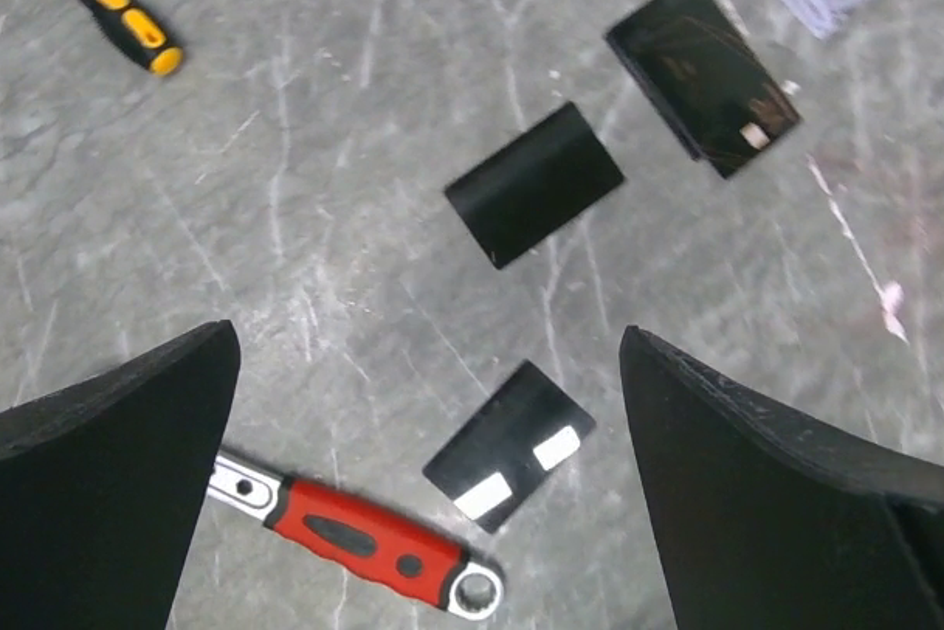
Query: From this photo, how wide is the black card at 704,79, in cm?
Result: About 5.8 cm across.
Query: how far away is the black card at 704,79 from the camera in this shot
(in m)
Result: Its depth is about 0.356 m.
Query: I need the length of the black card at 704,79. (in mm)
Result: Roughly 99 mm.
